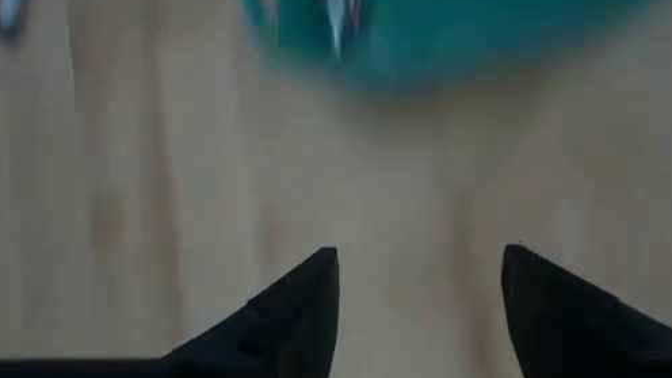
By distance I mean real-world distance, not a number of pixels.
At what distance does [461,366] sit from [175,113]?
0.591 ft

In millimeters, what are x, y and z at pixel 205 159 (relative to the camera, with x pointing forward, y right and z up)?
(222, -63, 15)

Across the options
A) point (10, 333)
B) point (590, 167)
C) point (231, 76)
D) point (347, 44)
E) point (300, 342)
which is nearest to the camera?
point (300, 342)

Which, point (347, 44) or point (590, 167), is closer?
point (590, 167)

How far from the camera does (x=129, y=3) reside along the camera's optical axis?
0.803ft

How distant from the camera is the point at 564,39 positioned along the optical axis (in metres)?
0.178

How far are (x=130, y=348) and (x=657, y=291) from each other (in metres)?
0.236

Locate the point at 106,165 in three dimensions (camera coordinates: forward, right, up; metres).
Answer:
(0.238, -0.118, 0.012)

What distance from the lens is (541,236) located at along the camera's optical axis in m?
0.174

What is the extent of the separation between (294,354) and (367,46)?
0.533ft

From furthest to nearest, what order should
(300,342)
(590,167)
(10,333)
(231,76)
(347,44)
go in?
(10,333) → (231,76) → (347,44) → (590,167) → (300,342)

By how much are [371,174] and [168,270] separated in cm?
11.0

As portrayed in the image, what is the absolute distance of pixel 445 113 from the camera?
19.0cm

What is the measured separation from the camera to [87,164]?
0.792 feet

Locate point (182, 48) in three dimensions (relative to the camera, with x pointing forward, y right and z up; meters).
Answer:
(0.232, -0.078, 0.072)

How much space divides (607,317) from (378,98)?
15.0 cm

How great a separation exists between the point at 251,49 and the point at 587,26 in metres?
0.153

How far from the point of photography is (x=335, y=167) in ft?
0.664

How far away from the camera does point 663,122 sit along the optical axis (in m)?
0.165

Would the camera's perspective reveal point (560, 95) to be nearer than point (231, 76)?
Yes

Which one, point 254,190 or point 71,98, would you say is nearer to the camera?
point 254,190

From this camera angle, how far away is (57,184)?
246mm

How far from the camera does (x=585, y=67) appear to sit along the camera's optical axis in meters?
0.175
